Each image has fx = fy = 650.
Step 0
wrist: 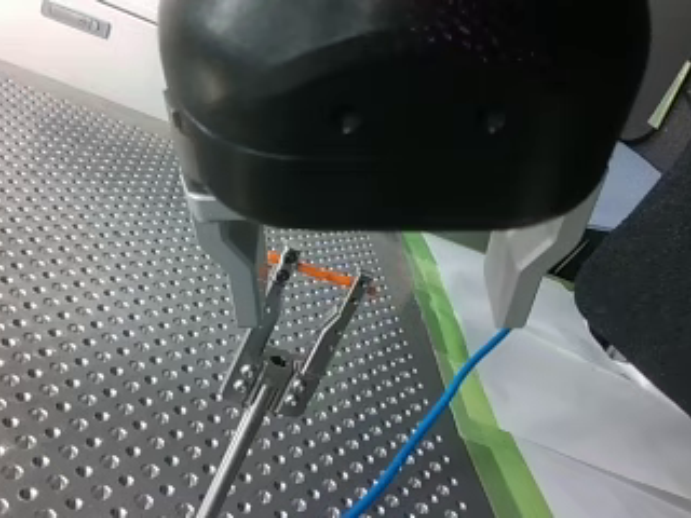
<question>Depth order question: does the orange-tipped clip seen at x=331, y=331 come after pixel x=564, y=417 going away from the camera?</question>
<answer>no</answer>
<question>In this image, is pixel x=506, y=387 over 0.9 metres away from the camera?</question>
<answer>no</answer>
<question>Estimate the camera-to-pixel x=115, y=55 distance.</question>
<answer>1.145 metres</answer>
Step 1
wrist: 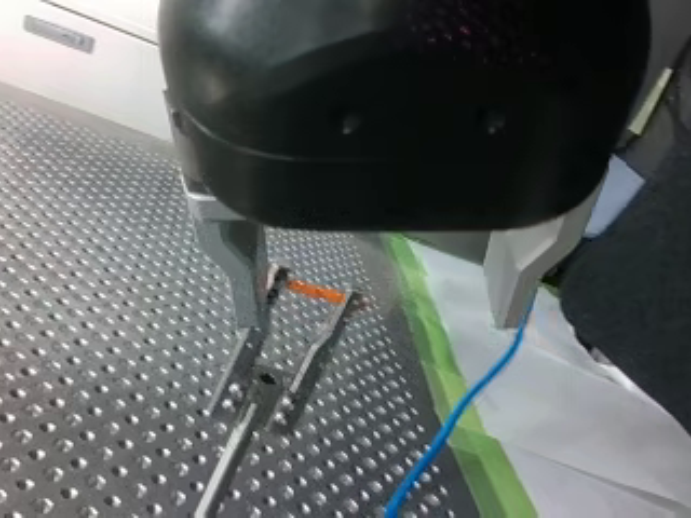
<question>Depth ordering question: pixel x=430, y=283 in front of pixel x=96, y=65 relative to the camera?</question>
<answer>yes</answer>
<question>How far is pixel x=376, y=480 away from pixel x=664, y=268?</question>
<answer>0.576 metres</answer>
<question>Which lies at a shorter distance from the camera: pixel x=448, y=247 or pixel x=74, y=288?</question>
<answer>pixel x=74, y=288</answer>
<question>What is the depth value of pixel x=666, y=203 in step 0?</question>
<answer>0.865 metres</answer>
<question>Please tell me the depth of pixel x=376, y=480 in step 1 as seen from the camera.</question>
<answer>0.402 metres</answer>
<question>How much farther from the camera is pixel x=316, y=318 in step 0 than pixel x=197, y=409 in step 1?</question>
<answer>0.146 metres</answer>
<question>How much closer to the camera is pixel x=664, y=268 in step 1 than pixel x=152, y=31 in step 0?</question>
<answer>0.329 metres</answer>
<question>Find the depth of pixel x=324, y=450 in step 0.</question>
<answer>0.395 metres</answer>
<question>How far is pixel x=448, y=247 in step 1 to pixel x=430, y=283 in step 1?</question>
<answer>0.178 metres</answer>
